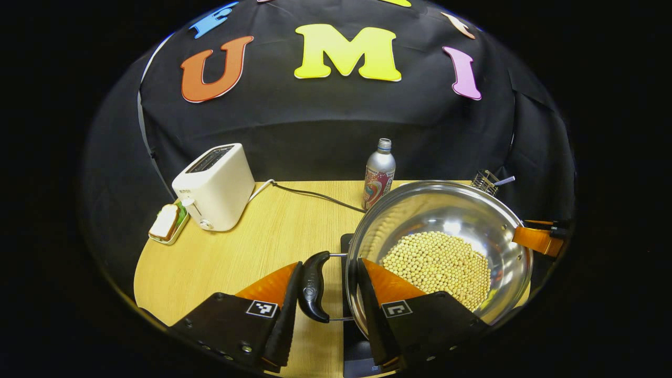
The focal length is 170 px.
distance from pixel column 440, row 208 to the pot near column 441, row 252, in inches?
2.9 inches.
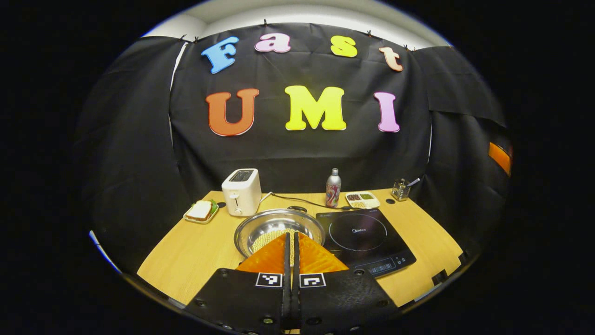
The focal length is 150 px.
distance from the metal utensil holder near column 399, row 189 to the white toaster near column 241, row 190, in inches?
28.2 inches.
